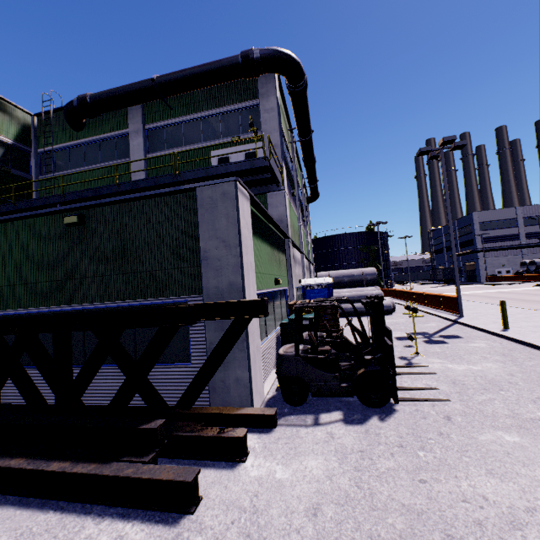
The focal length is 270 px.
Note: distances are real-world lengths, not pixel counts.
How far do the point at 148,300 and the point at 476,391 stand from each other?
7.80 m

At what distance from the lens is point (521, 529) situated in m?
2.79

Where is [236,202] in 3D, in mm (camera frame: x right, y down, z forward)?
(-725, -1460, 5875)

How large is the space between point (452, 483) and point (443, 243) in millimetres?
83594

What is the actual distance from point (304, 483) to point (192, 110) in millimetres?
17456

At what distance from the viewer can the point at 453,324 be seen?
14.0 m

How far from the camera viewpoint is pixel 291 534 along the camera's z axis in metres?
2.95

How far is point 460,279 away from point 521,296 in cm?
4698

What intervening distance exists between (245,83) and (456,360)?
53.0 feet

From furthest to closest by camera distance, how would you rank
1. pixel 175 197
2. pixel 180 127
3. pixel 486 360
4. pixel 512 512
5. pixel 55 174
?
pixel 55 174, pixel 180 127, pixel 486 360, pixel 175 197, pixel 512 512

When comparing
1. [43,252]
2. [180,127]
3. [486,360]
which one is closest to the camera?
[43,252]

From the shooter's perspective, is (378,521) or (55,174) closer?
(378,521)

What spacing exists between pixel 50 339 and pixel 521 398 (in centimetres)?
1117

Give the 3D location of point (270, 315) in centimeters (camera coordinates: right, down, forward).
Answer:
(1, 162, 950)

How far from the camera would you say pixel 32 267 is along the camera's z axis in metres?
7.25

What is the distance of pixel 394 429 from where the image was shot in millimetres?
4824

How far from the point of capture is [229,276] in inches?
229

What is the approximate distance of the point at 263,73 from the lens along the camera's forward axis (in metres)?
13.6

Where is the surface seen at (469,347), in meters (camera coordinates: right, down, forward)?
(7.08, 2.74, 9.59)

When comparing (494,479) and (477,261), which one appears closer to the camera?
(494,479)

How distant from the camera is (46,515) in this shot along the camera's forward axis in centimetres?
348

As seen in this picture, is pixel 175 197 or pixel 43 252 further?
pixel 43 252

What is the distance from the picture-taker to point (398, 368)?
26.2 ft
